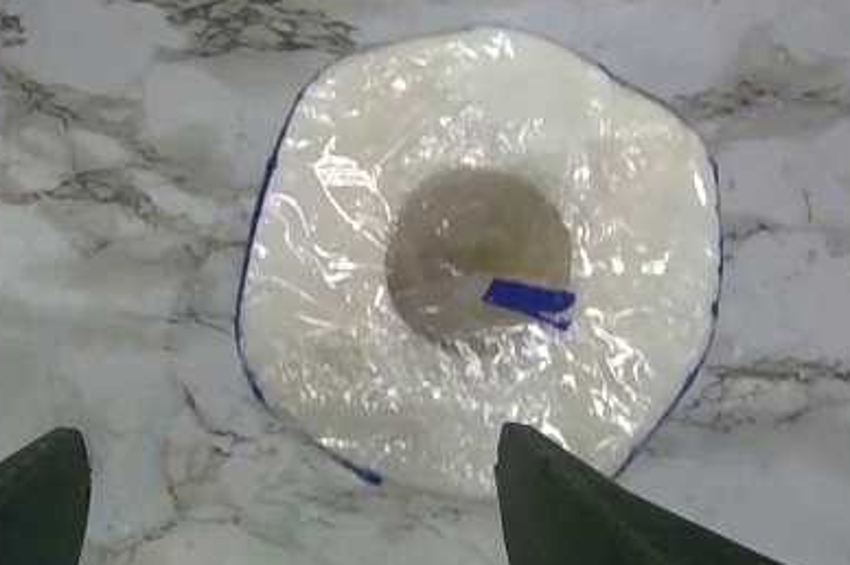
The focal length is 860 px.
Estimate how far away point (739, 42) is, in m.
0.29
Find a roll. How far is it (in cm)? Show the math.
Position in the image: (485, 231)
Edge pixels: (255, 218), (715, 310)
Apparent size = sqrt((715 - 255)^2 + (310 - 218)^2) = 469 px
Physical size ≈ 10.1 cm
Distance = focal length * physical size / apparent size = 860 * 10.1 / 469 = 18.5 cm
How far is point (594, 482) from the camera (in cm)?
11.1
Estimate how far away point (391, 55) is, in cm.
18.7
